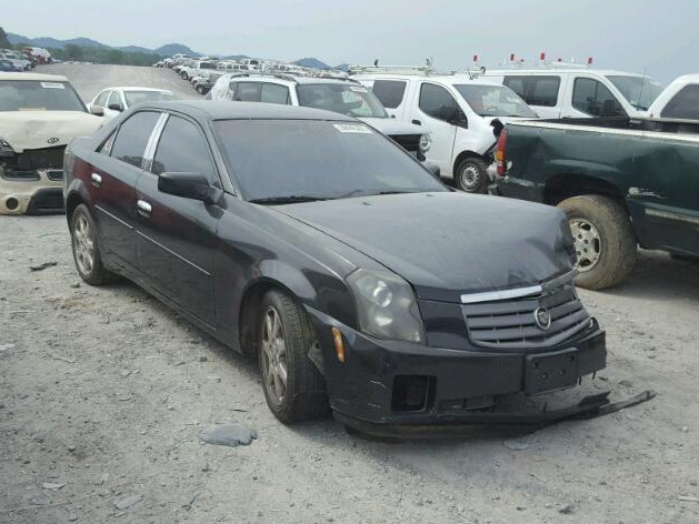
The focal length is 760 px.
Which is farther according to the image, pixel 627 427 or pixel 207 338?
pixel 207 338

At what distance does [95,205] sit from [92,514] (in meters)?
3.28

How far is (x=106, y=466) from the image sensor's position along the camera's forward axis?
3506 millimetres

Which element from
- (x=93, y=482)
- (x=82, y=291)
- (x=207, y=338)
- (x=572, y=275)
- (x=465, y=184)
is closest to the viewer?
(x=93, y=482)

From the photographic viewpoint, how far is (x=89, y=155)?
612 centimetres

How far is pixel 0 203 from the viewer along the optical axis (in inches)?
357

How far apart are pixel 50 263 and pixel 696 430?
5.60m

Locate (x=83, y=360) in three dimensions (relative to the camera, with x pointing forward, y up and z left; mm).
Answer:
(4769, -617, 1665)

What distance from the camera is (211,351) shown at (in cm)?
493

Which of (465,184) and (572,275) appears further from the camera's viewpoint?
(465,184)

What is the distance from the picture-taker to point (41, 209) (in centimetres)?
915

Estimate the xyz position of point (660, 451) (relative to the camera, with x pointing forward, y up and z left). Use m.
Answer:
(3.74, -0.93, -1.53)

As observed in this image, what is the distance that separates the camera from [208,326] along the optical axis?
4519mm

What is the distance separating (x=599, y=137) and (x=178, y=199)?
363 centimetres

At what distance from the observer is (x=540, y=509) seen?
3.21 m

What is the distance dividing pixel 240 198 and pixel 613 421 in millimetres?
2371

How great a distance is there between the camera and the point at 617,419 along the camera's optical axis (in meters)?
4.06

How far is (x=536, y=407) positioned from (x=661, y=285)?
3336 millimetres

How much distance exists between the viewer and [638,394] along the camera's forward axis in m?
4.33

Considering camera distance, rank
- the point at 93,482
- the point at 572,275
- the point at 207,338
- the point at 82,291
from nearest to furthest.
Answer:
the point at 93,482 < the point at 572,275 < the point at 207,338 < the point at 82,291

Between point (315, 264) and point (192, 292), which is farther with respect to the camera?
point (192, 292)

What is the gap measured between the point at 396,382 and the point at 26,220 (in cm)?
700

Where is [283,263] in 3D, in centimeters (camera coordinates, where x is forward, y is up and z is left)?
(380, -1, 33)
